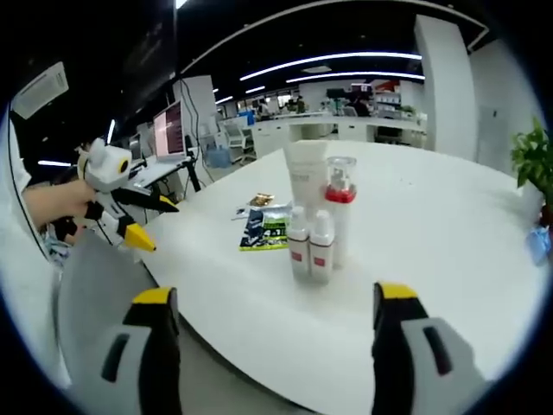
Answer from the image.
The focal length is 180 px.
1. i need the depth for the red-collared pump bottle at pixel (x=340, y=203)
Approximately 0.21m
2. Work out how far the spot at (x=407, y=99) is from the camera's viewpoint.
Approximately 3.34m
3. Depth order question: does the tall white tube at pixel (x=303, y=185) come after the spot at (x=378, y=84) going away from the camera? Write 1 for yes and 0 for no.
0
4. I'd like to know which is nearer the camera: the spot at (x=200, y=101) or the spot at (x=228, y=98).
The spot at (x=200, y=101)
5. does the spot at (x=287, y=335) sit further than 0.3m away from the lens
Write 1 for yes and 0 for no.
0
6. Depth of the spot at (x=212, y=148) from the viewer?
Approximately 3.70m
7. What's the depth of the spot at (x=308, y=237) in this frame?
Approximately 0.22m
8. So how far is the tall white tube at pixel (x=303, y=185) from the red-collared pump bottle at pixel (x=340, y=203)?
Approximately 0.06m
